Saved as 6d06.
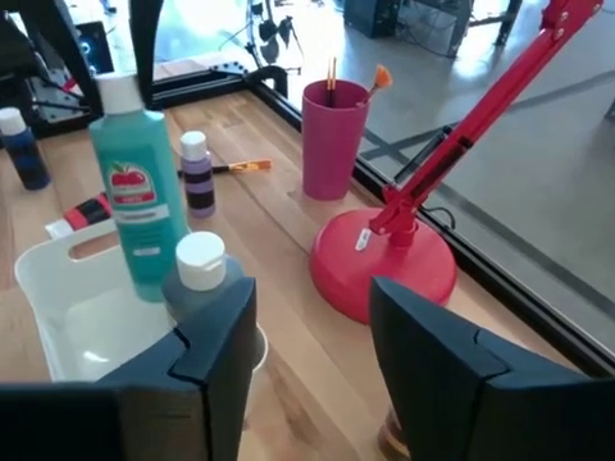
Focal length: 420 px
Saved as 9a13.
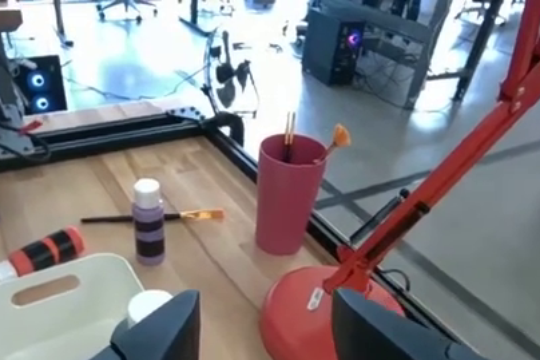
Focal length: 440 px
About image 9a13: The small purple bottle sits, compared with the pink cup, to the left in the photo.
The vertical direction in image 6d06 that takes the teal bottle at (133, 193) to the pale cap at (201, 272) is down.
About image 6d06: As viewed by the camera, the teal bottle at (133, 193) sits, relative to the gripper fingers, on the left.
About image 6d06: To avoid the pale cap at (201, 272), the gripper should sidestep right.
